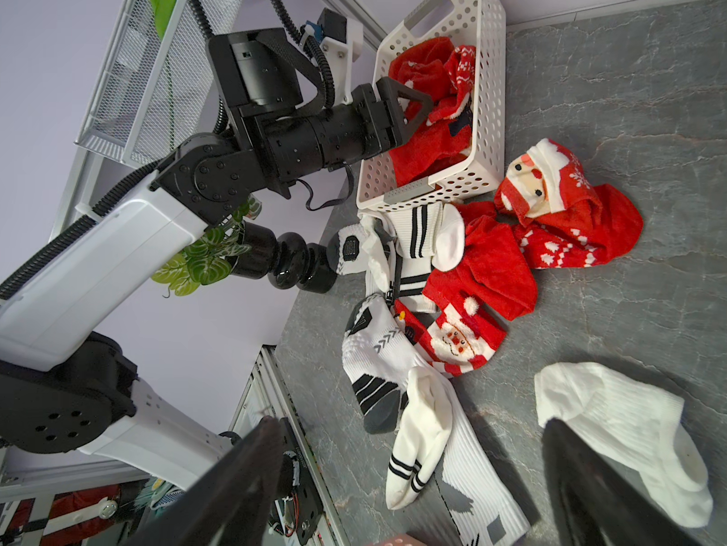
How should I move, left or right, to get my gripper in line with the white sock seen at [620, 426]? I'd say right.
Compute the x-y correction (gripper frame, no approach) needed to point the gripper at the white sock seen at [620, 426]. Move the gripper 168 millimeters to the right and 128 millimeters down.
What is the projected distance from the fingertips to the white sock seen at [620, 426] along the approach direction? Close to 103 millimeters.
